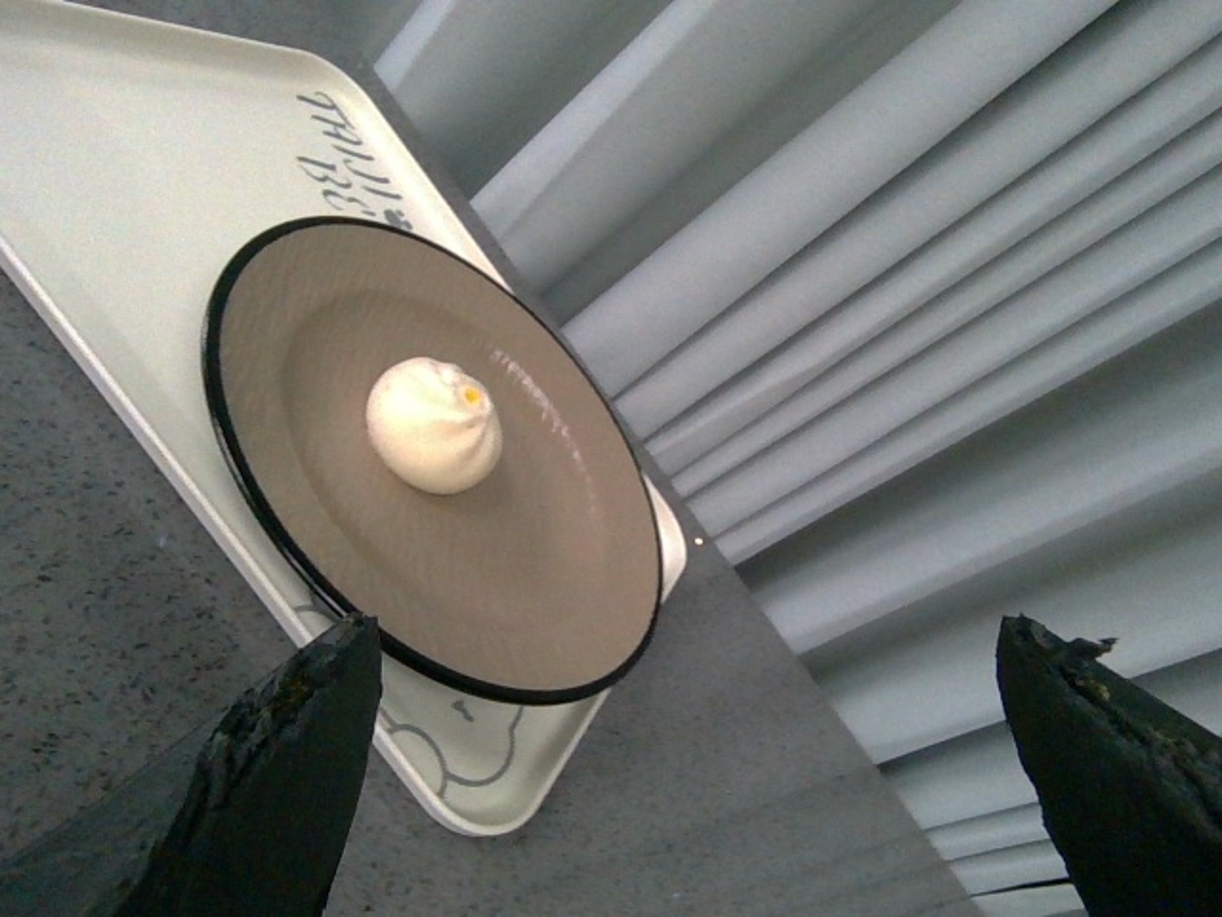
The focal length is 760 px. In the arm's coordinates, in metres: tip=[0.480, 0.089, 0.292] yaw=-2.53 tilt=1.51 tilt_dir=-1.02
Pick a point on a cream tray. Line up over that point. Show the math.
Cream tray: at (159, 142)
Spot straight below the gripper: below the picture
Gap right in the picture ≈ -0.153 m
Gap up in the picture ≈ 0.293 m
Picture right, in the arm's axes = (cos(yaw), sin(yaw)) = (cos(-2.53), sin(-2.53)) = (-0.819, -0.574)
Picture up, in the arm's axes = (-sin(yaw), cos(yaw)) = (0.574, -0.819)
Move = gap right · picture right + gap up · picture up = -0.153 · (-0.819, -0.574) + 0.293 · (0.574, -0.819) = (0.293, -0.152) m
Target = tip + move = (0.480, 0.089) + (0.293, -0.152) = (0.773, -0.063) m
Length of the move = √(0.293² + (-0.152)²) = 0.330 m
Lined up to begin with (within 0.02 m)? 0.330 ≥ 0.02, so no
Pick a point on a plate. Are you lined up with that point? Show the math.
Plate: at (510, 587)
Spot straight below the gripper: below the picture
Gap right in the picture ≈ 0.066 m
Gap up in the picture ≈ 0.157 m
Picture right, in the arm's axes = (cos(yaw), sin(yaw)) = (cos(-2.53), sin(-2.53)) = (-0.819, -0.574)
Picture up, in the arm's axes = (-sin(yaw), cos(yaw)) = (0.574, -0.819)
Move = gap right · picture right + gap up · picture up = 0.066 · (-0.819, -0.574) + 0.157 · (0.574, -0.819) = (0.036, -0.166) m
Target = tip + move = (0.480, 0.089) + (0.036, -0.166) = (0.516, -0.077) m
Length of the move = √(0.036² + (-0.166)²) = 0.170 m
Lined up (within 0.02 m)? 0.170 ≥ 0.02, so no
